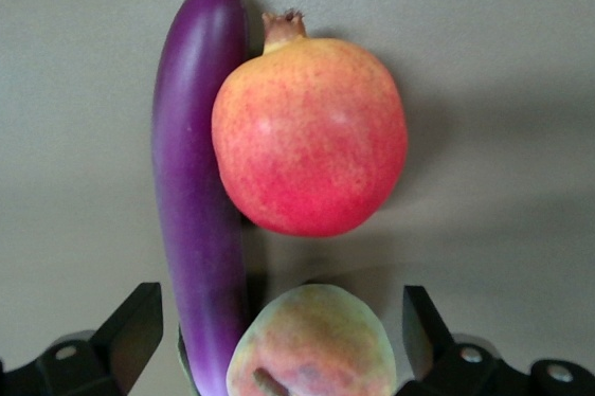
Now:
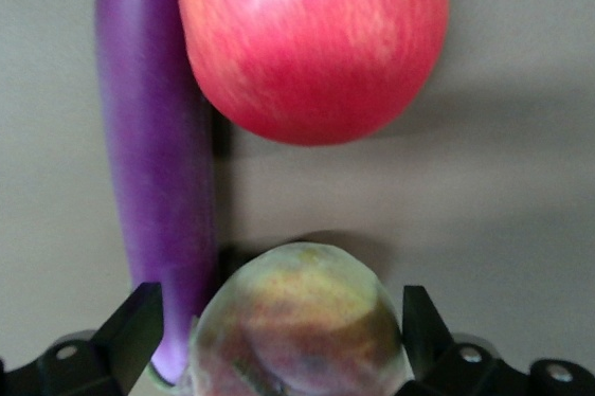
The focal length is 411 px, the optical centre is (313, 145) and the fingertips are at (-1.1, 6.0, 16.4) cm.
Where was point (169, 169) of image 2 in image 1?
[214, 245]
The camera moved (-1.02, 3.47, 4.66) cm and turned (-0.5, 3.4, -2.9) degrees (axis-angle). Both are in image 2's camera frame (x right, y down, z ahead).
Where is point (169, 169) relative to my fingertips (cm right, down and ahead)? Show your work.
Match in image 1: (214, 245)
Lens distortion: small
With the camera's turn undone = (214, 245) rotated by (0.5, -3.4, 2.9) degrees = (183, 237)
Shift in y = 237 - 169 = 68 px
Pixels from centre = 237 - 145 = 92 px
Depth = (focal length × move down - pixels from centre × move ahead) / shift = (411 × 3.47 - 92 × 4.66) / 68 = (1426.17 - 428.72) / 68 = 997.45 / 68 = 14.7 cm
Right of the camera = (x - centre x) × depth / focal length = (169 - 313) × 14.7 / 411 = -5.2 cm
Down from the camera = (y - centre y) × depth / focal length = (169 - 145) × 14.7 / 411 = 0.9 cm
Offset = (right, down, depth) - fingertips = (-5.2, 0.9, 14.7) - (-1.1, 6.0, 16.4) = (-4.1, -5.1, -1.7) cm
Would the fingertips close on that exact spot? no
